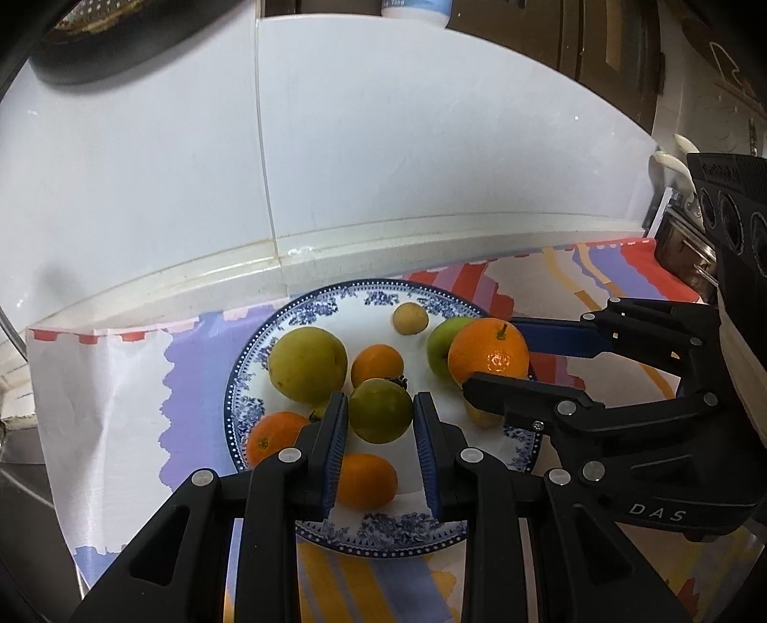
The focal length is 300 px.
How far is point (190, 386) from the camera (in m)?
0.19
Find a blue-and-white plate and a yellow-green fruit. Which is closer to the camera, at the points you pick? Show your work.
Blue-and-white plate: at (355, 310), depth ≈ 24.2 cm
Yellow-green fruit: at (307, 362), depth ≈ 16.2 cm
Compare the depths: 16.2 < 24.2
Closer to the camera: yellow-green fruit
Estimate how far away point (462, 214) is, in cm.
27.4
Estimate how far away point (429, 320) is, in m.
0.24
